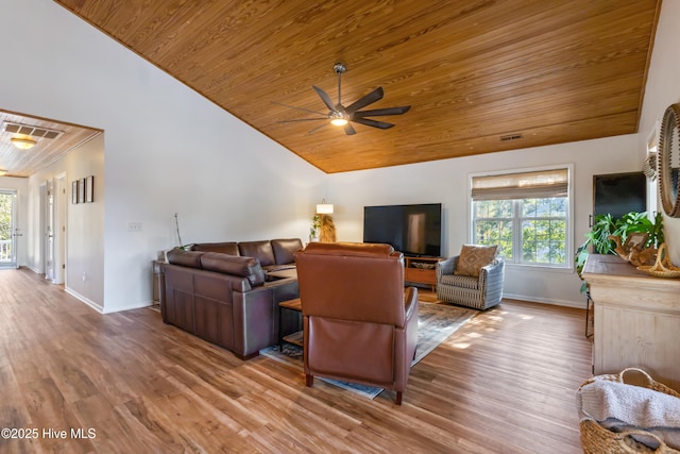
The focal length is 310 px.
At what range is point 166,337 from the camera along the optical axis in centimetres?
342

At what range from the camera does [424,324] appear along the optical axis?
388 cm

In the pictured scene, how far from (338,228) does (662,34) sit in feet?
19.3

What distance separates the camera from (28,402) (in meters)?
2.17

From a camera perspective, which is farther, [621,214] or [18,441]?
[621,214]

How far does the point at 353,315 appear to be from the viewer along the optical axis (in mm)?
2170

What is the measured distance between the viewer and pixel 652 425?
121 cm

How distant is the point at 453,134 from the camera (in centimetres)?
500

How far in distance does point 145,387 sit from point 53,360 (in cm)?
116

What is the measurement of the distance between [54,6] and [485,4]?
4937 millimetres

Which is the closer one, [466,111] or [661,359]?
[661,359]

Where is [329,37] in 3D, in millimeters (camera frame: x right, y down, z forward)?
(-113, -2123, 3531)

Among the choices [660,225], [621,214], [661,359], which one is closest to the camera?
[661,359]

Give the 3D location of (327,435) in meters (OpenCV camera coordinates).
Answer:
(-0.07, 1.23, 1.85)

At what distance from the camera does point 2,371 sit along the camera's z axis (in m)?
2.60

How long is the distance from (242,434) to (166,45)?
470 centimetres

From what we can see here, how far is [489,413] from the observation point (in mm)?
2084

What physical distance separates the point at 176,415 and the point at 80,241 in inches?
178

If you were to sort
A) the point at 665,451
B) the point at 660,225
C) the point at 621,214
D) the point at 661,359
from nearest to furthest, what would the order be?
the point at 665,451
the point at 661,359
the point at 660,225
the point at 621,214

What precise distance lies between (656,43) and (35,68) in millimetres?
6458

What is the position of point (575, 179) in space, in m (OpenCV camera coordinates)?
(3.48, -0.71, 4.66)

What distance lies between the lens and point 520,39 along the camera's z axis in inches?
122

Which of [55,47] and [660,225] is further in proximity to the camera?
[55,47]
